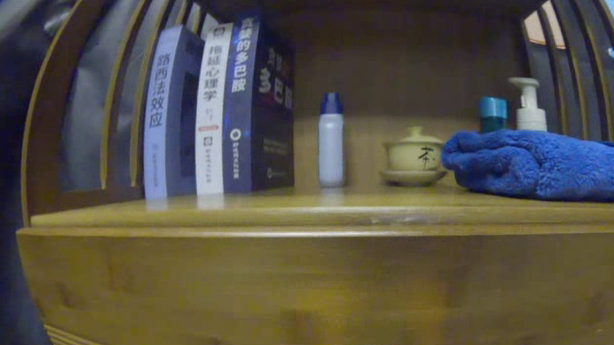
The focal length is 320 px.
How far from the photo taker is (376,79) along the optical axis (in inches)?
20.77

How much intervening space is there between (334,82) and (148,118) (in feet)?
1.022

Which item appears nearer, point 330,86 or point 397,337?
point 397,337

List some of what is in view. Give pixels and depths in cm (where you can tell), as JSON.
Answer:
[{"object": "countertop", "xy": [354, 213]}, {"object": "lidded ceramic cup", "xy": [414, 155], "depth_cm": 40.2}, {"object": "pump bottle", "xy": [529, 106], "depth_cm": 40.7}, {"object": "small white bottle", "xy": [332, 141], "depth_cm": 43.2}, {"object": "folded blue towel", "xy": [556, 166], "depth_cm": 19.1}]

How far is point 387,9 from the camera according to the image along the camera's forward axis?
0.527 m

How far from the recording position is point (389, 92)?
52.2 cm

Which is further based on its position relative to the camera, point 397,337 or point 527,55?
point 527,55

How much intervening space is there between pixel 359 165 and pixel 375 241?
1.267 feet

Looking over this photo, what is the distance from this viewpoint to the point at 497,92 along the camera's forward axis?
491 millimetres

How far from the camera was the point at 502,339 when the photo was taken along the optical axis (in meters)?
0.117

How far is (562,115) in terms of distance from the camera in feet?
1.213

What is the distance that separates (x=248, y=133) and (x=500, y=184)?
0.285 metres

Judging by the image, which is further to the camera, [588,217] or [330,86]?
[330,86]

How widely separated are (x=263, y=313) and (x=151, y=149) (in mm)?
294

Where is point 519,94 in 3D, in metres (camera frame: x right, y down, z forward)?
(0.321, -0.164, 0.425)

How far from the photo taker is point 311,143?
0.537m

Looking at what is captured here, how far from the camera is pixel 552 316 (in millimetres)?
113

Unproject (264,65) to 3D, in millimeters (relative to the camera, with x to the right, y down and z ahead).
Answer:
(-65, -172, 425)
